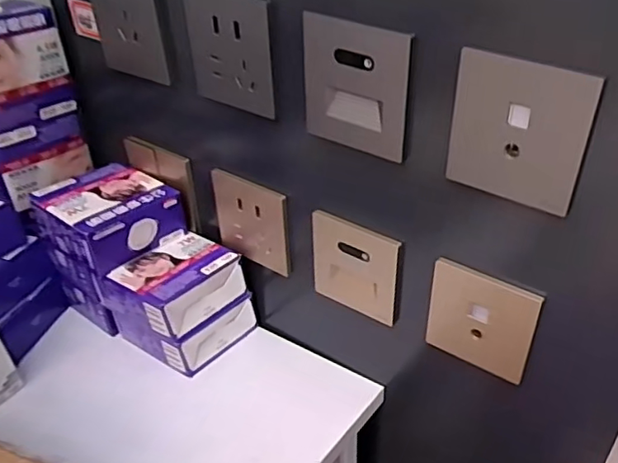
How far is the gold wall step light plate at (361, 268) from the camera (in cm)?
49.8
